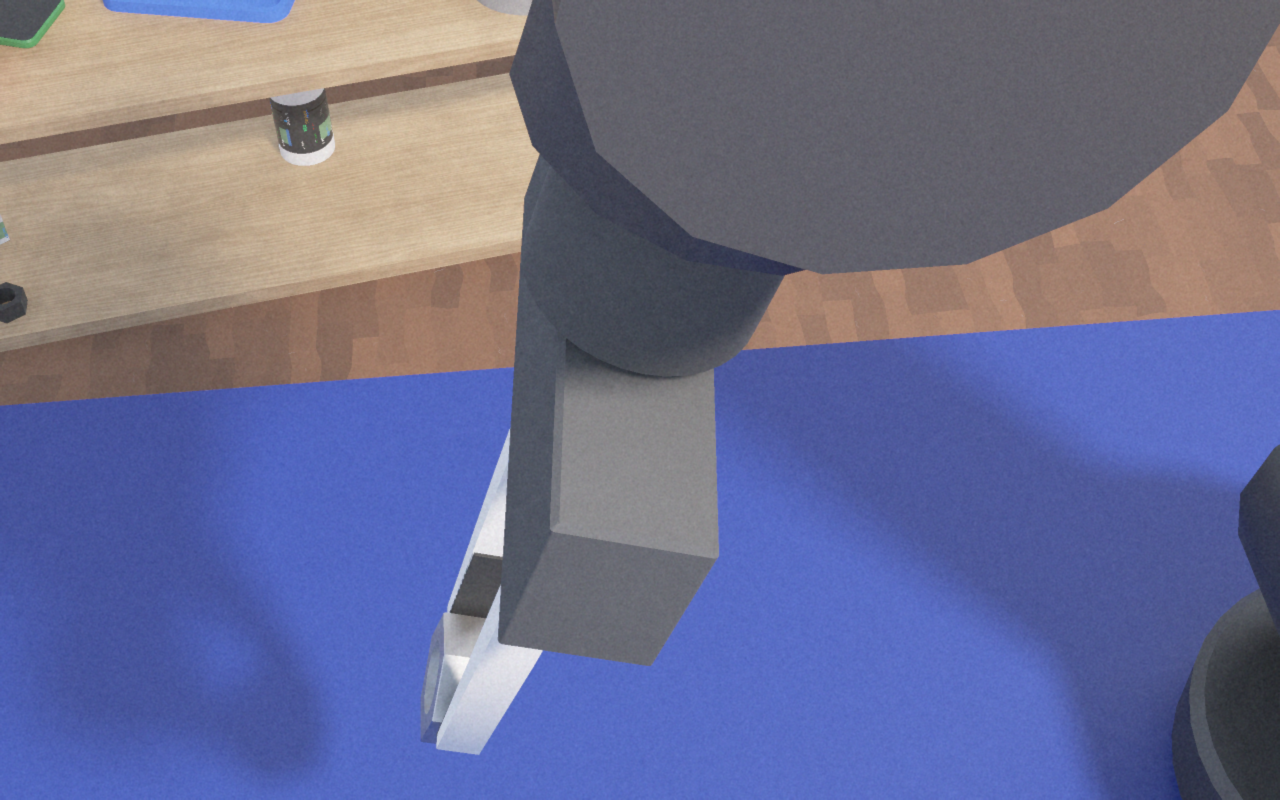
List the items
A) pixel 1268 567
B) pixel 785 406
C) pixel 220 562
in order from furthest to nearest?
pixel 785 406 → pixel 220 562 → pixel 1268 567

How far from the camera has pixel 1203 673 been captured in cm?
58.9

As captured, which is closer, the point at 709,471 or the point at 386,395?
the point at 709,471

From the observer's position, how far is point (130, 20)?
4.949 ft

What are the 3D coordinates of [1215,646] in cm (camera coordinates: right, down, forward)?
(19.4, 8.3, 59.5)

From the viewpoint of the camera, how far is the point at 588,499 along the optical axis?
1.076 feet

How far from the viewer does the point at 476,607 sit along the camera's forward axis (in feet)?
1.637

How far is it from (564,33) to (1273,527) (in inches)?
14.99

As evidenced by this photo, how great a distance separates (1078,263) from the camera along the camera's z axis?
5.419 ft

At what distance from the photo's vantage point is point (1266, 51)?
6.104 ft

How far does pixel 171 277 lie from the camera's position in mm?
1626

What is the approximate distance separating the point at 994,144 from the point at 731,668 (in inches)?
15.73

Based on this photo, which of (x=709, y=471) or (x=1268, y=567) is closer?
(x=709, y=471)

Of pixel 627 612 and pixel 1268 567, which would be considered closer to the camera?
pixel 627 612

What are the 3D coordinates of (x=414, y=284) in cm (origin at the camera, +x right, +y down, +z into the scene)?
(-21.0, -10.7, 164.0)

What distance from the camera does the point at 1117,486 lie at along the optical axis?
2.250 ft

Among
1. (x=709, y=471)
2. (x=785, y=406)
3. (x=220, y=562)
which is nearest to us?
(x=709, y=471)

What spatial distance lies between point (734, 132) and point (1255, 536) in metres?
0.362

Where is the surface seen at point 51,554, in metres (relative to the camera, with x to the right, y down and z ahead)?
(-0.223, 0.059, 0.668)

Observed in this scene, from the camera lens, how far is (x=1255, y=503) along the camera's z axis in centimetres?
55.3

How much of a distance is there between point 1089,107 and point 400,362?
4.434ft

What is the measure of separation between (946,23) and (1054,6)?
1.5cm

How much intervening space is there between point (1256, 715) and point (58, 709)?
410 millimetres
